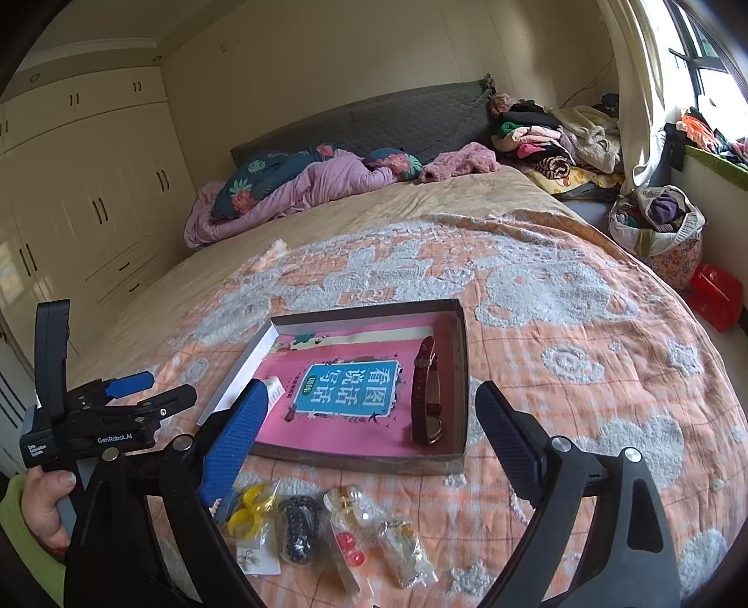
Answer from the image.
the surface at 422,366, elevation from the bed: 2.6 inches
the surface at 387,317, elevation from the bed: 0.7 inches
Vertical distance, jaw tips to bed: 5.9 inches
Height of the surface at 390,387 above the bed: 0.0 inches
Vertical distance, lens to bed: 9.7 inches
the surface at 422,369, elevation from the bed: 2.5 inches
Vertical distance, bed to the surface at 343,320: 0.8 inches
